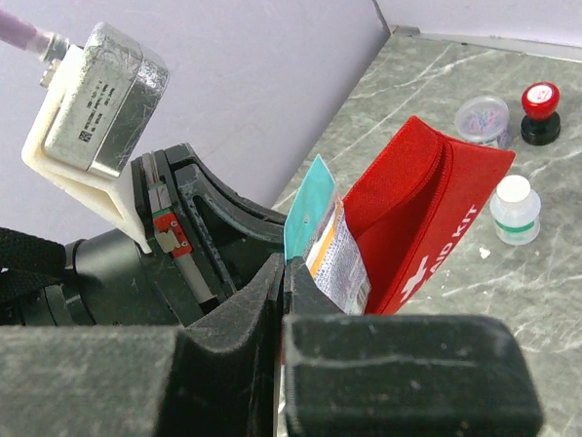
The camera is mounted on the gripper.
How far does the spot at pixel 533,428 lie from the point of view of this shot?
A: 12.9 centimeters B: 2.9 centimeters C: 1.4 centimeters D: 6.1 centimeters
B
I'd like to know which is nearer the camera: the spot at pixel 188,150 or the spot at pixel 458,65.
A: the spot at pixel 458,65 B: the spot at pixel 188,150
B
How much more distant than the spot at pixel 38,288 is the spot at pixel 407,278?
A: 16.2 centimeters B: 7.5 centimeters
B
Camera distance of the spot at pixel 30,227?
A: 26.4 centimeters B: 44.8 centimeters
B
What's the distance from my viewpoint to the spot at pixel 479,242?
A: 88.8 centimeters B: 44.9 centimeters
B
